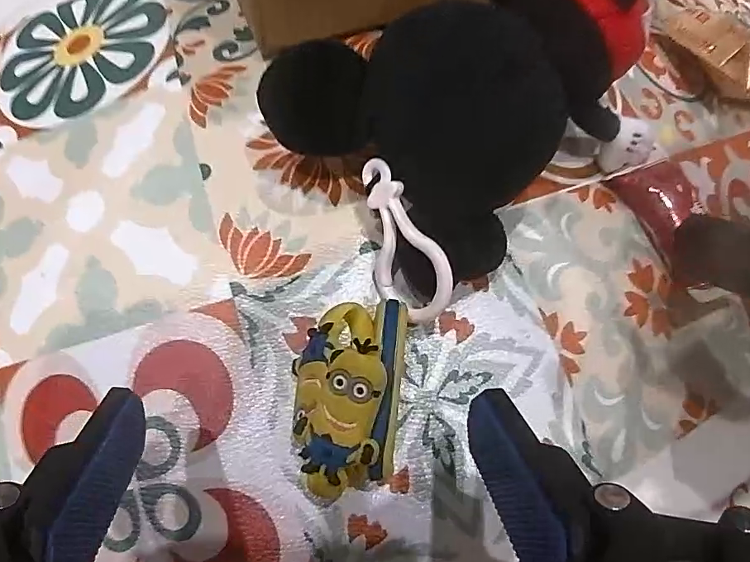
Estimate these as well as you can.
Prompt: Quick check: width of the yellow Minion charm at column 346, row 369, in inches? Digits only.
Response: 1

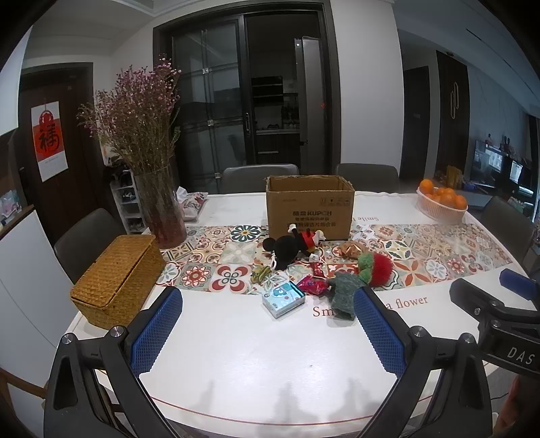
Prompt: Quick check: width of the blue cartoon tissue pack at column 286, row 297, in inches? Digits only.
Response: 3

